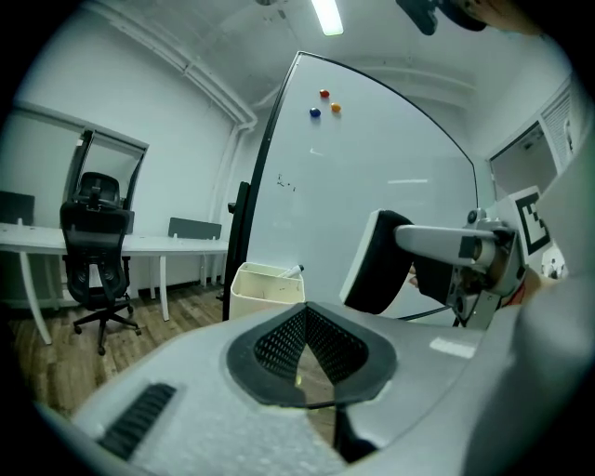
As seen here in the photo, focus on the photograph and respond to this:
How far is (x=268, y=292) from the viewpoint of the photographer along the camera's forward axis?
0.25 meters

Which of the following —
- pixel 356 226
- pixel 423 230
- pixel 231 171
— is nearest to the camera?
pixel 423 230

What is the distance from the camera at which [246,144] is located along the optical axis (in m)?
2.08

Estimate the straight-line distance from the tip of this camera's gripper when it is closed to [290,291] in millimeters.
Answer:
156

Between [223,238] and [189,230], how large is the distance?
23.53 inches

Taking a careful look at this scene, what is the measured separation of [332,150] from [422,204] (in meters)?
0.34

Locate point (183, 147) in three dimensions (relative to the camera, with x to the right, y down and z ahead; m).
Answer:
(-1.541, -1.193, 1.357)

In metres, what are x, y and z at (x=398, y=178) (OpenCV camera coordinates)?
(0.287, -0.172, 0.343)

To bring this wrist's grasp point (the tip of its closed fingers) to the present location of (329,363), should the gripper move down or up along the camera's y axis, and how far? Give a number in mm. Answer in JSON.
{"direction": "down", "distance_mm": 31}

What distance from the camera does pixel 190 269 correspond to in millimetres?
1782

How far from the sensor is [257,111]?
2.02m

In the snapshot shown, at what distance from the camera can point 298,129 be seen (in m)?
0.30

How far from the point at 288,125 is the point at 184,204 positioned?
6.694 feet

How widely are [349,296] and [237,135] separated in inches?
111.99

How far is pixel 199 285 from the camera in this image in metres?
1.92

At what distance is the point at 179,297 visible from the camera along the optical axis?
1.44 meters

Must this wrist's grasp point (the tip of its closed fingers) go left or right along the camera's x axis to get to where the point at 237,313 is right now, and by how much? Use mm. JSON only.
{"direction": "left", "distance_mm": 104}

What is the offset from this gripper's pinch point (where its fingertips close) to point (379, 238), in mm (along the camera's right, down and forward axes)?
(72, -52, 19)

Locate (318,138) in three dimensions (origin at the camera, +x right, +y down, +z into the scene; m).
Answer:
(0.046, -0.242, 0.304)

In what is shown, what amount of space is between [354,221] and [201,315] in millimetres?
1847

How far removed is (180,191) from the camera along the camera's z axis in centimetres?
150.8

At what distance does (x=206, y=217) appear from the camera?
1964 millimetres

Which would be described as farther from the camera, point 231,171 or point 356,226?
point 231,171

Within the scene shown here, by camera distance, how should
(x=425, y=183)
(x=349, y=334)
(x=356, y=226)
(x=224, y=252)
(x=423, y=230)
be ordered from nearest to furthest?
(x=349, y=334) → (x=423, y=230) → (x=356, y=226) → (x=425, y=183) → (x=224, y=252)

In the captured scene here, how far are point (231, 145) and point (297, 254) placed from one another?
8.317 ft

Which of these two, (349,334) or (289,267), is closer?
(349,334)
